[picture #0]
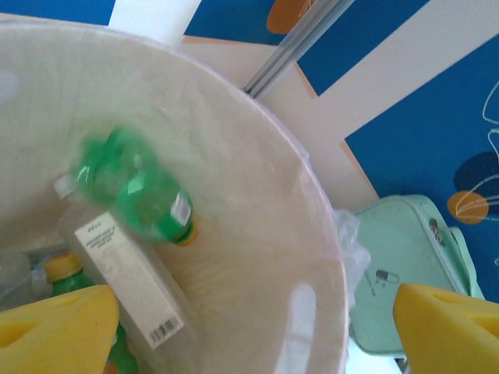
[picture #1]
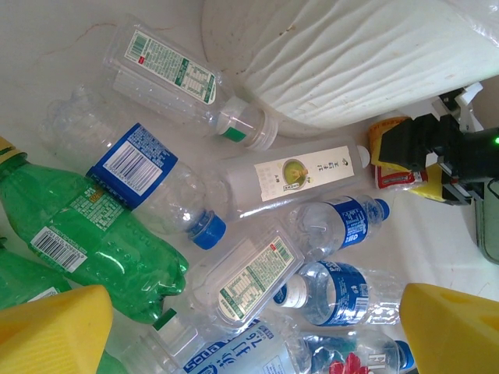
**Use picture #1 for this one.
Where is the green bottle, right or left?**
left

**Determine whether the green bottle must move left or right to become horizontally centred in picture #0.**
right

